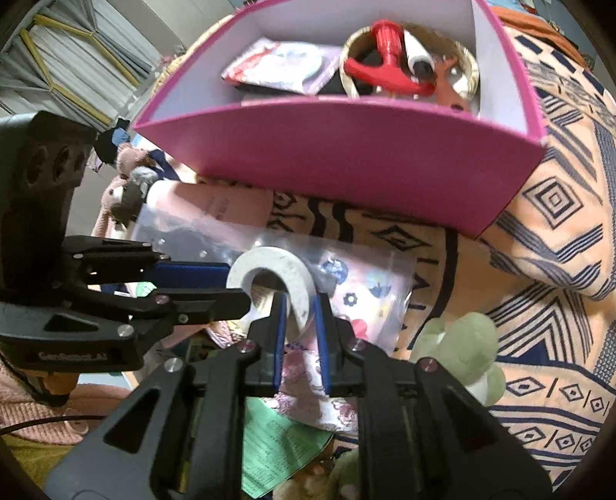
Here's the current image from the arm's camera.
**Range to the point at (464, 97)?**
~12.6 centimetres.

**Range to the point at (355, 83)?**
~16.8 centimetres.

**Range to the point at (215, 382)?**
~6.0 centimetres.

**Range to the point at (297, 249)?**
~14.7 centimetres.

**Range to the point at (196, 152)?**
~17.0 centimetres.

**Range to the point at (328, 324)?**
~9.5 centimetres.

